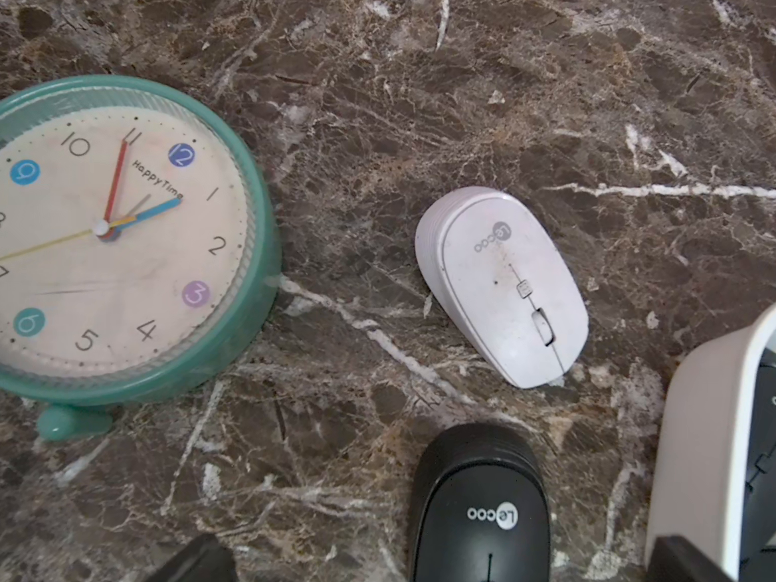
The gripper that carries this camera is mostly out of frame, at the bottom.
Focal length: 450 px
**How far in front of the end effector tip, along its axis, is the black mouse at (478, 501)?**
Something like 0.062 m.

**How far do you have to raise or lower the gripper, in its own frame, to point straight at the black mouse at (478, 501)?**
It's 0.056 m down in the gripper's frame.

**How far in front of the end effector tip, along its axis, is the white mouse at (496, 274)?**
Something like 0.122 m.

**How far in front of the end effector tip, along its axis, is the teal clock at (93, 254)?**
Something like 0.102 m.

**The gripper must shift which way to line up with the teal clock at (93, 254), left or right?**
Left for the teal clock at (93, 254).

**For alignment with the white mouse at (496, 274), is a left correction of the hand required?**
no

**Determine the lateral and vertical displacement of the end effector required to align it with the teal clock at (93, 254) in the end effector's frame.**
You'd move 0.136 m left and 0.026 m up.

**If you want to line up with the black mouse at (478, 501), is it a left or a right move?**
The black mouse at (478, 501)? right.

